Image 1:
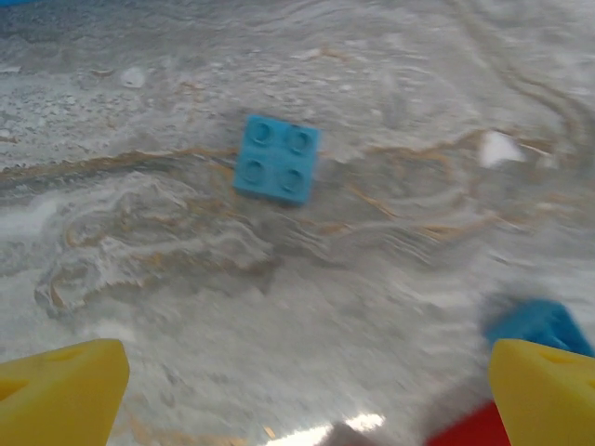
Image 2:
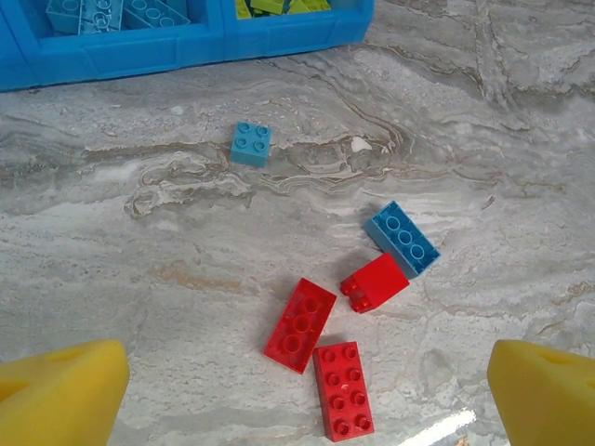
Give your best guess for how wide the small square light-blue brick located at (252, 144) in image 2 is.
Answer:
about 1.2 inches
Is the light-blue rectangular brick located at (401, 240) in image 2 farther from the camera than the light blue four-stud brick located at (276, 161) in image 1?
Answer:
yep
